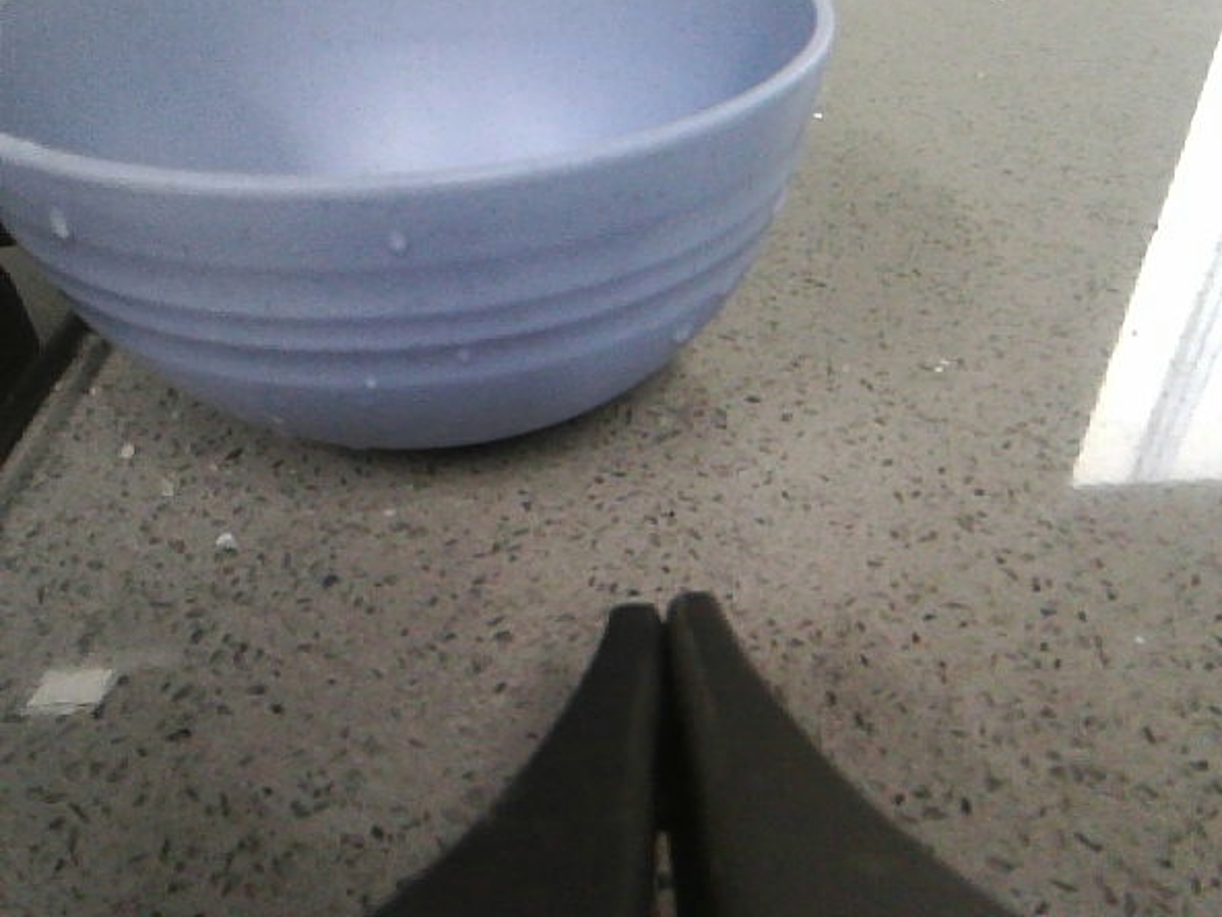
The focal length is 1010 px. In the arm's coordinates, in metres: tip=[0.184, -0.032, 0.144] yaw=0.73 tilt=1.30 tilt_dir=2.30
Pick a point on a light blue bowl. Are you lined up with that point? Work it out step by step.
Light blue bowl: at (397, 184)
Going straight down, the gripper lands at: (676, 830)
Gap right in the picture ≈ -0.032 m
Gap up in the picture ≈ 0.038 m
Picture right, in the arm's axes = (cos(yaw), sin(yaw)) = (cos(0.73), sin(0.73)) = (0.745, 0.667)
Picture up, in the arm's axes = (-sin(yaw), cos(yaw)) = (-0.667, 0.745)
Move = gap right × picture right + gap up × picture up = -0.032 × (0.745, 0.667) + 0.038 × (-0.667, 0.745) = (-0.049, 0.007) m
New position = tip + move = (0.184, -0.032) + (-0.049, 0.007) = (0.135, -0.025) m
Length of the move = √((-0.049)² + 0.007²) = 0.049 m
Lined up (within 0.02 m)? 0.049 ≥ 0.02, so no
